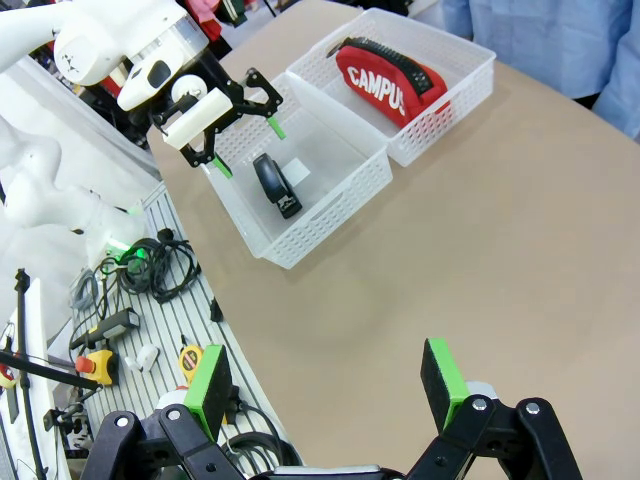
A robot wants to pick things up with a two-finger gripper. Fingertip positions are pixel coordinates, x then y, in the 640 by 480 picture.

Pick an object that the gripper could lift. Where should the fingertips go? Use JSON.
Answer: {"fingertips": [[260, 202], [299, 173]]}

